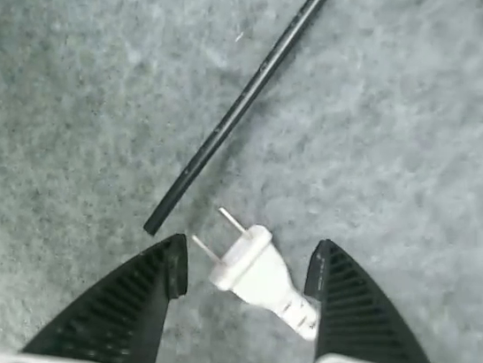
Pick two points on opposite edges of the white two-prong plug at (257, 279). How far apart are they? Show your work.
Physical size ≈ 2.2 cm
Edges: (245, 301), (276, 248)
Size in the image = √((276 − 245)² + (301 − 248)²) = 61 px
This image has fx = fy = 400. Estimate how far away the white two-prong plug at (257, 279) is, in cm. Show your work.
Distance from the camera = focal length × physical size / size in the image = 400 × 2.2 / 61 = 14.4 cm
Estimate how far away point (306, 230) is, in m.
0.144
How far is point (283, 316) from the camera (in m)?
0.146
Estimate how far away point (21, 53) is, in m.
0.155
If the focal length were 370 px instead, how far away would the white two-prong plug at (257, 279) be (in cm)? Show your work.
Distance from the camera = focal length × physical size / size in the image = 370 × 2.2 / 61 = 13.3 cm
